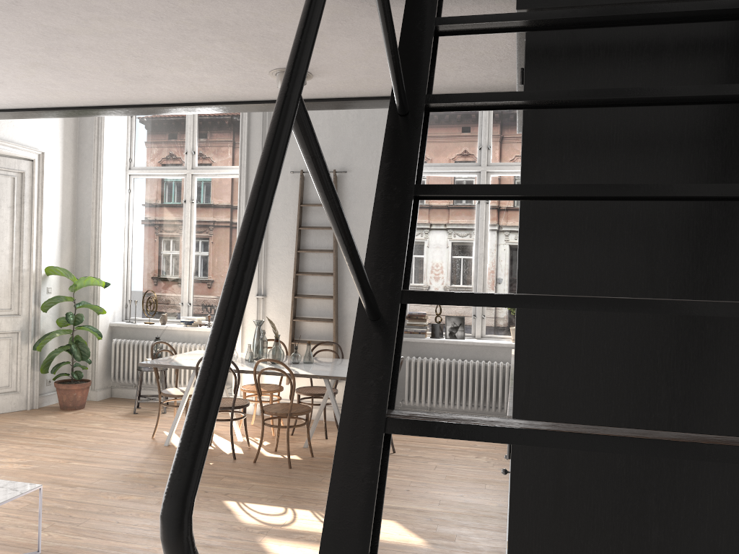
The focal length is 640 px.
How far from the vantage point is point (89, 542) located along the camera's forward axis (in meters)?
3.81

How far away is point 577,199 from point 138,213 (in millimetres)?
7793

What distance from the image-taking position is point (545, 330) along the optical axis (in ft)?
5.30

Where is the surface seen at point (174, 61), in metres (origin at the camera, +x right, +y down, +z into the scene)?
(-0.77, -0.87, 2.53)

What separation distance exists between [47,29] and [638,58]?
1.92 metres

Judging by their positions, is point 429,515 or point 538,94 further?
point 429,515

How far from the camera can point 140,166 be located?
8251 millimetres

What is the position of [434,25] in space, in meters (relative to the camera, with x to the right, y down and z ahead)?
(0.15, -0.61, 1.51)

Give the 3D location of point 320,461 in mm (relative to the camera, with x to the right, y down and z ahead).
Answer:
(-432, 1563, 5594)

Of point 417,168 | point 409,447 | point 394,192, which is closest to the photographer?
point 394,192

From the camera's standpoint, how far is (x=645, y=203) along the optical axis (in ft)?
5.12

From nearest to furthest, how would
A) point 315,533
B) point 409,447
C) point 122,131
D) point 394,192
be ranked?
1. point 394,192
2. point 315,533
3. point 409,447
4. point 122,131

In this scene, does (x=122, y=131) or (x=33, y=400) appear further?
(x=122, y=131)

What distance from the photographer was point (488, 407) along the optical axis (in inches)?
270

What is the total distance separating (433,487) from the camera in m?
4.98

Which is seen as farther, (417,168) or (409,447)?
(409,447)

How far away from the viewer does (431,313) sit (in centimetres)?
740

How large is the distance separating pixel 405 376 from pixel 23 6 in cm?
575

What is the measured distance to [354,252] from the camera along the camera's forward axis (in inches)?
38.6

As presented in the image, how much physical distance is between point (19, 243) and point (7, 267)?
0.30 metres

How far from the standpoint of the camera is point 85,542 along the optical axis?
12.5ft

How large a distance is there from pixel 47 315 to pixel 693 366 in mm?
7474

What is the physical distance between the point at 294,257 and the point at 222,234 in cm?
136
